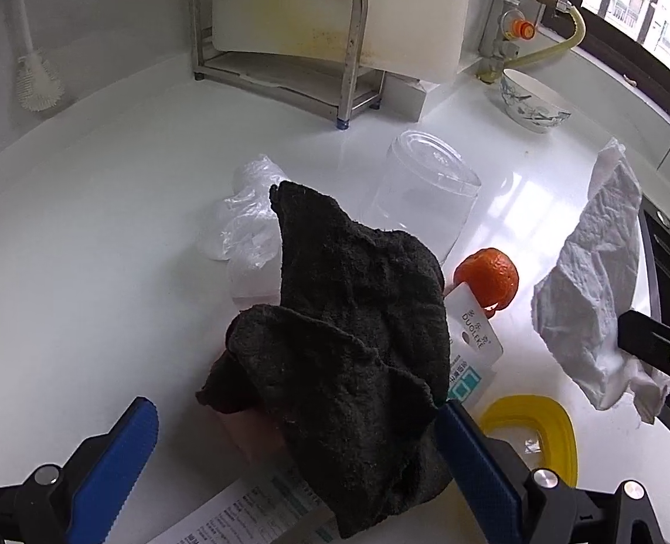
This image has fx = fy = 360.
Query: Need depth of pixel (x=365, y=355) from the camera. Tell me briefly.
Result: Pixel (x=365, y=355) lies at roughly 11.1 cm from the camera.
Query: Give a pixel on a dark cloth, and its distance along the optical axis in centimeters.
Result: (x=350, y=343), 11.2 cm
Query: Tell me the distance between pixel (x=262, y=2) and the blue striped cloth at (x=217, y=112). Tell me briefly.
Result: I can't spot any blue striped cloth.
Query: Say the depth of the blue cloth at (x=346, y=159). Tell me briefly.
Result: This image doesn't seem to have a blue cloth in it.
